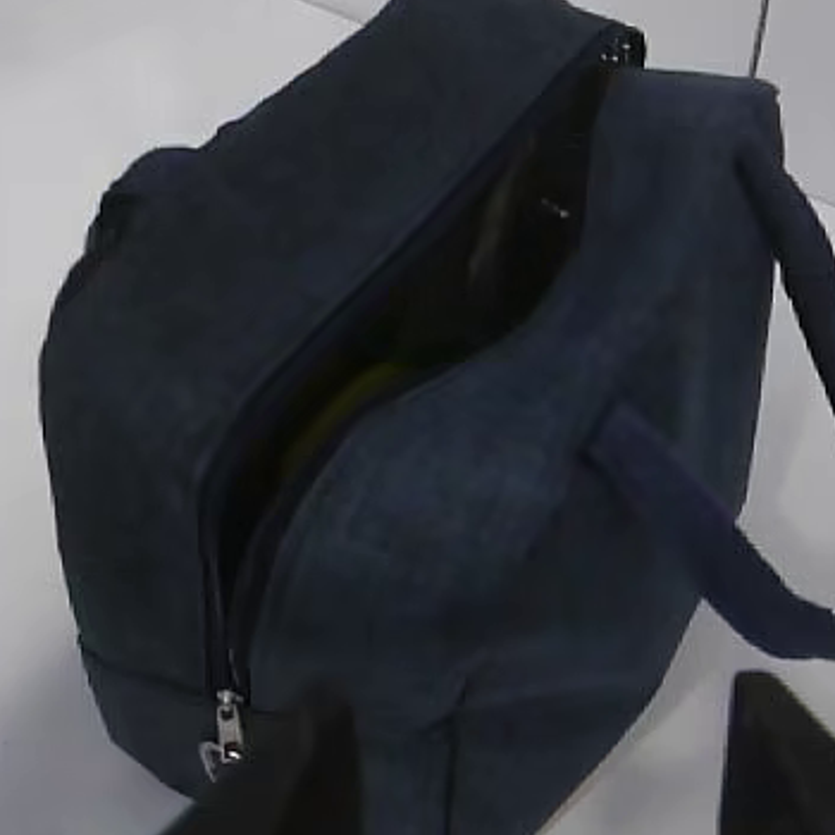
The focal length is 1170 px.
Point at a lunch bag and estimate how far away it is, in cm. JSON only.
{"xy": [497, 504], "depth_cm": 22.8}
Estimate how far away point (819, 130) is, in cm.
55.9
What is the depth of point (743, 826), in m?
0.107
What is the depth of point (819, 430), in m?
0.485
